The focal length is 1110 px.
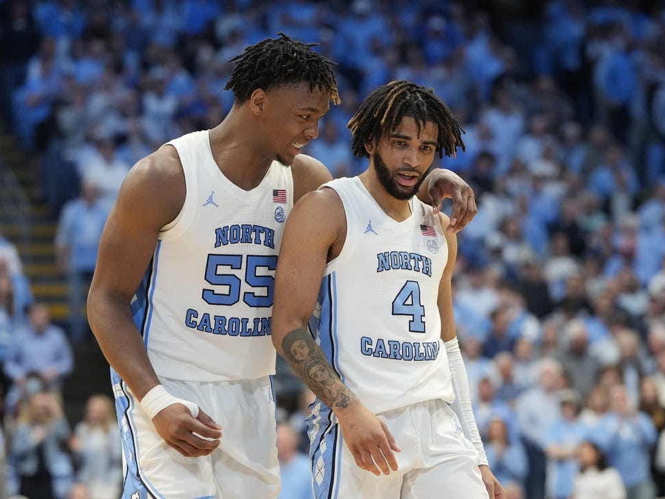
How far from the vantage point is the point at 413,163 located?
4750 millimetres

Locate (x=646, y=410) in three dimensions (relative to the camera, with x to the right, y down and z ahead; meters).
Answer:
(3.57, 1.83, 12.62)

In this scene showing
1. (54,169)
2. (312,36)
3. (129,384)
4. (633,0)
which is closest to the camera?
(129,384)

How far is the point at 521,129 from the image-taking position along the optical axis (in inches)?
709

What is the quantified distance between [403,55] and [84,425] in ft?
31.2

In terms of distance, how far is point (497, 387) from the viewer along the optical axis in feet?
41.2

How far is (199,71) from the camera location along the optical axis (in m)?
16.9

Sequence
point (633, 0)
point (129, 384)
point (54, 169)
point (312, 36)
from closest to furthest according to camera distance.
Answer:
point (129, 384) → point (54, 169) → point (312, 36) → point (633, 0)

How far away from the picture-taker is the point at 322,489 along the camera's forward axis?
4621 millimetres

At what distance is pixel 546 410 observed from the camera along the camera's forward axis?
12.4 meters

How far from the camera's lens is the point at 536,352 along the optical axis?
13.5 m

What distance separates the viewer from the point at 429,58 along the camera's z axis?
18891 mm

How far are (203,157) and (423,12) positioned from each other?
15.8 metres

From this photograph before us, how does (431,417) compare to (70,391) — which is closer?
(431,417)

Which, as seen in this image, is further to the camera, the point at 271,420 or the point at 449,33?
the point at 449,33

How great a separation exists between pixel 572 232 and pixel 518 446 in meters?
5.16

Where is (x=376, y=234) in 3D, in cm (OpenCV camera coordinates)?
(19, -6, 476)

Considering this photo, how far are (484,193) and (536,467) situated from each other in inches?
204

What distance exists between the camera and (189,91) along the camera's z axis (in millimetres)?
16406

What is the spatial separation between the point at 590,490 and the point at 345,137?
23.3 ft

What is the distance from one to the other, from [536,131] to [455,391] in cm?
1340

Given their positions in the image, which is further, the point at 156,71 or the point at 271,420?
the point at 156,71

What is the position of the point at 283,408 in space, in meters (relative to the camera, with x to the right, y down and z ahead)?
(-0.55, 1.78, 12.48)
